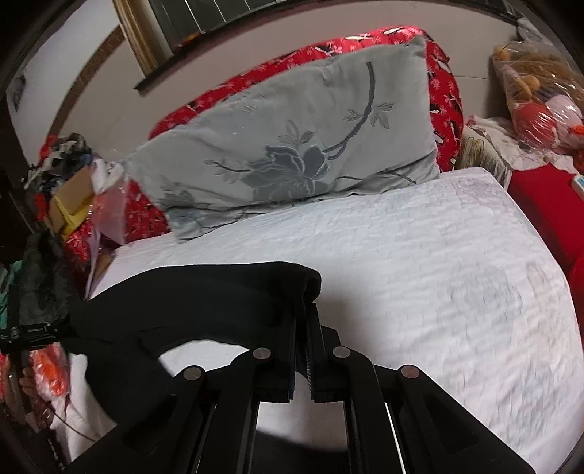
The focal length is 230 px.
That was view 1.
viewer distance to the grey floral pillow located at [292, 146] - 336 millimetres.
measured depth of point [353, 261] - 294 millimetres.
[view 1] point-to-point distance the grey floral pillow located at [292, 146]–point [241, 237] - 193 millimetres.
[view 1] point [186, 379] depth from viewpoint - 61 millimetres.
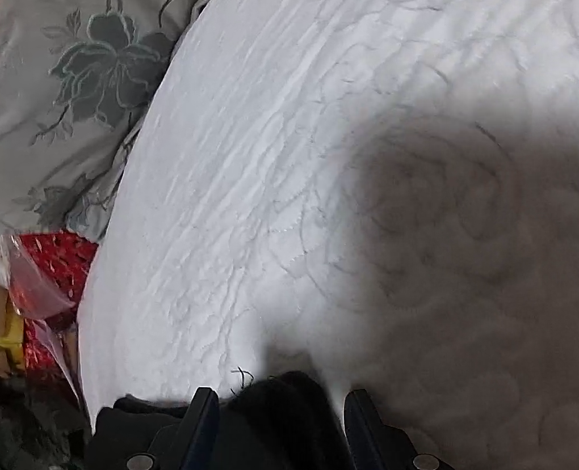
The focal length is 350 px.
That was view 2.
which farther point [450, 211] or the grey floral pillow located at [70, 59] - The grey floral pillow located at [70, 59].
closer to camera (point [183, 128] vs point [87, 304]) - Point [183, 128].
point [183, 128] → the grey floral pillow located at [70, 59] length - 208 millimetres.
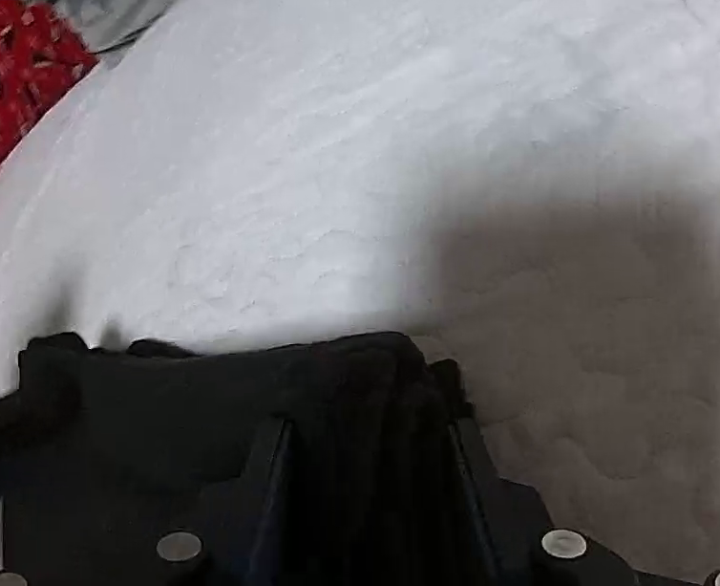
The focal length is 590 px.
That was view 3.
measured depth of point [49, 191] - 417 millimetres.
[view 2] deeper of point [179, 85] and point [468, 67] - Point [179, 85].
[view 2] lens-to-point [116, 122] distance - 425 millimetres.
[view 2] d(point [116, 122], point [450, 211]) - 460 millimetres.
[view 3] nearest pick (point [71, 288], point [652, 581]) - Point [652, 581].
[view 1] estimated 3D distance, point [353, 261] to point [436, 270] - 111 millimetres.
